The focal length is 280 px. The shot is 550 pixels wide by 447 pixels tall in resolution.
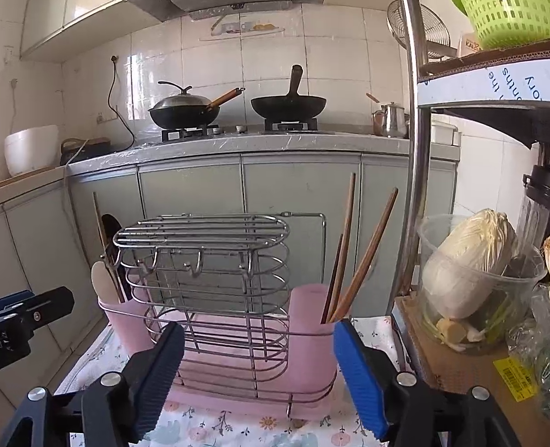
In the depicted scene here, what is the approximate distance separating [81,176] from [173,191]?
44.2 centimetres

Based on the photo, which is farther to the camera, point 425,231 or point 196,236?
point 425,231

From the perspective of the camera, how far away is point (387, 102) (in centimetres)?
128.9

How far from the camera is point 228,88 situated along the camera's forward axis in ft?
4.369

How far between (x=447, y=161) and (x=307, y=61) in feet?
2.841

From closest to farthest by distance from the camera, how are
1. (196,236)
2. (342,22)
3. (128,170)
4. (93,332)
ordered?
1. (196,236)
2. (128,170)
3. (93,332)
4. (342,22)

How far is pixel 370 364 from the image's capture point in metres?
0.084

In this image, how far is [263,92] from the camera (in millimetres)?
1332

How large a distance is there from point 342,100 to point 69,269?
1.535 meters

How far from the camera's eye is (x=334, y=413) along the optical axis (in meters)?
0.281

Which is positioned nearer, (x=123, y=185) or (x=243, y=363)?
(x=243, y=363)

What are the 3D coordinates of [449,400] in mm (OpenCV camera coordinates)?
(59, 56, 64)

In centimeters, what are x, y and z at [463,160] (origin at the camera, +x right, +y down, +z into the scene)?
(66.9, -24.0, 80.1)

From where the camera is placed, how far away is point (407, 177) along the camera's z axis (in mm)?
871

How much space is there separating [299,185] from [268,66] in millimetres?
798

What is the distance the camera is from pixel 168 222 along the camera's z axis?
0.252m

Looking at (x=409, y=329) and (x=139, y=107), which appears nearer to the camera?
(x=409, y=329)

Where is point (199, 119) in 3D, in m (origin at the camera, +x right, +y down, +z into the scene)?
(-0.312, -0.450, 1.094)

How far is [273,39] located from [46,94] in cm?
144.2

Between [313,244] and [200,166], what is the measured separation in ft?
1.571

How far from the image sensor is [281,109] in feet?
3.340

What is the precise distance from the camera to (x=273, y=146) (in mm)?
864

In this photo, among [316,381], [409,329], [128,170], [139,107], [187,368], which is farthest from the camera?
[139,107]
